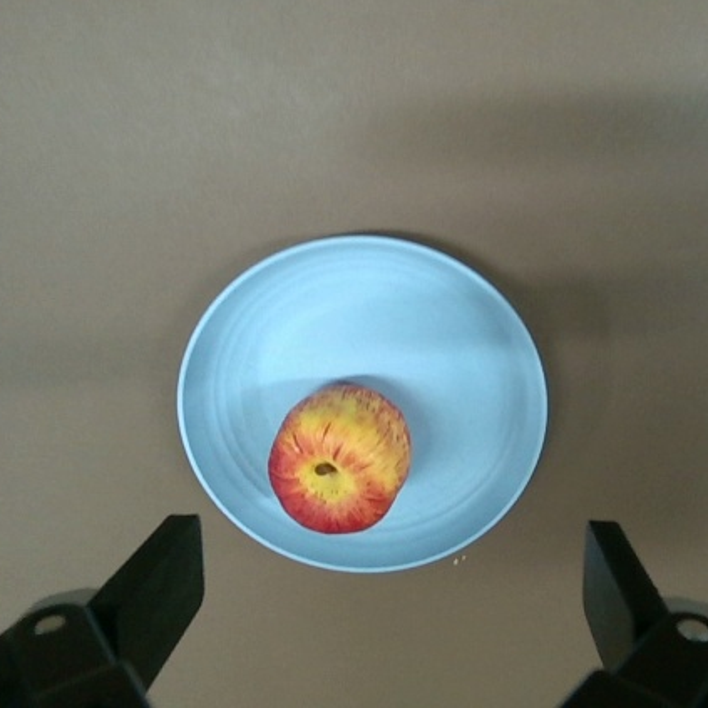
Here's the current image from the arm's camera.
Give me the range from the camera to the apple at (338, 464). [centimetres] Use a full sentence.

The camera is separated from the apple at (338, 464) by 31.6 cm.

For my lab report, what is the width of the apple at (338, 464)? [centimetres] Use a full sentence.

Side to side, the width of the apple at (338, 464) is about 6.6 cm.

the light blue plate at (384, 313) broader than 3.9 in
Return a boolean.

true

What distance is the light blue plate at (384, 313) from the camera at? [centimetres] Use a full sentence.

The light blue plate at (384, 313) appears at a camera distance of 35.5 cm.

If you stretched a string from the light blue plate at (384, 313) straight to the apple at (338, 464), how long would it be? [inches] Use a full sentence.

The estimated distance from the apple at (338, 464) to the light blue plate at (384, 313) is 3.4 in.

